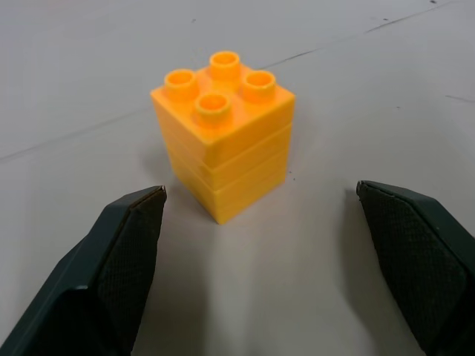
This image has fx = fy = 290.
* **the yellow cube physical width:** 5 cm
